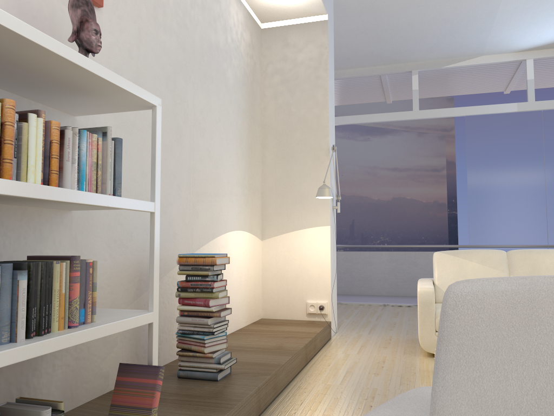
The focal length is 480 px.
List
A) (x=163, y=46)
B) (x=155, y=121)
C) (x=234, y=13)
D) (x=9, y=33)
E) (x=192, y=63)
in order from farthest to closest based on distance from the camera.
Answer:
(x=234, y=13), (x=192, y=63), (x=163, y=46), (x=155, y=121), (x=9, y=33)

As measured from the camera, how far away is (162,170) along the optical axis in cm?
302

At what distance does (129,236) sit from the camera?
8.74 ft

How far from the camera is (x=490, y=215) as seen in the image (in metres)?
6.72

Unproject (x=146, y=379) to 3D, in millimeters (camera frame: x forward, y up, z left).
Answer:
(1951, -698, 531)

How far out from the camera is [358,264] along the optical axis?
27.1 feet

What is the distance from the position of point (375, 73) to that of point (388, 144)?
5836 mm

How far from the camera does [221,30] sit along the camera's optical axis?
4.01 meters

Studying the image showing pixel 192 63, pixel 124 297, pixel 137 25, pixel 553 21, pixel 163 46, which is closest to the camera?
pixel 124 297

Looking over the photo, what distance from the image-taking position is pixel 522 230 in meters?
6.59

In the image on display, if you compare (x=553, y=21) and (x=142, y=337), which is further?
(x=553, y=21)

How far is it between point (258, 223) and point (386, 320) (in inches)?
82.0

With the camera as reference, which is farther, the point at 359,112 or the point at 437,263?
the point at 359,112

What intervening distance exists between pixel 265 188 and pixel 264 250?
638 millimetres

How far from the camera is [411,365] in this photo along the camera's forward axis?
11.9 ft

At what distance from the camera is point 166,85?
310 cm

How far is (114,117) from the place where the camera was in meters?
2.56

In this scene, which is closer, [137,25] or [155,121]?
[155,121]

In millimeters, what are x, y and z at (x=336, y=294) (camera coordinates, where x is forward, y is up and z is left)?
(4960, -898, -612)

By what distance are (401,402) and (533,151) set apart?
6594 millimetres

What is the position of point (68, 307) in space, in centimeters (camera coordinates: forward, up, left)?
(164, -34, 71)

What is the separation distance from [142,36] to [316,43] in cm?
247

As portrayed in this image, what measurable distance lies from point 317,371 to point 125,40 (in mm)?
2516
